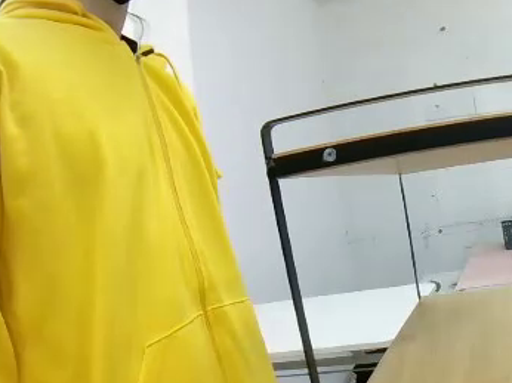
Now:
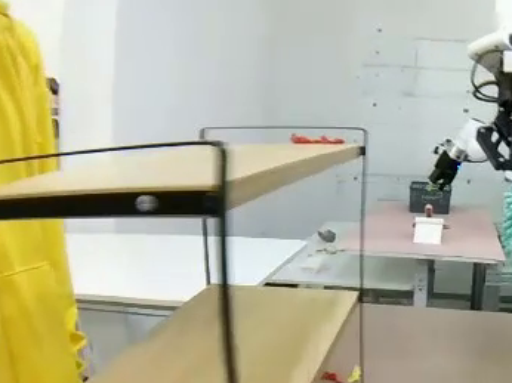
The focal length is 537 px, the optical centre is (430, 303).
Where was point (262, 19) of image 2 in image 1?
[321, 92]
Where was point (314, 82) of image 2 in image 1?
hidden
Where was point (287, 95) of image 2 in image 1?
hidden
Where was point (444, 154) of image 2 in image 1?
out of view
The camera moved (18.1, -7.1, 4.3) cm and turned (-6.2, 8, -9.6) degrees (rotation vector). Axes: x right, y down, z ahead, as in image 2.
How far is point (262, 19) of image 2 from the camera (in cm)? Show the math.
In image 1: (321, 92)
Lens distortion: too large to triangulate
Depth by eye ≈ 295.5 cm
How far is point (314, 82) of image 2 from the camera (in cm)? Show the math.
In image 1: hidden, so can't triangulate
Depth by eye ≈ 332.9 cm
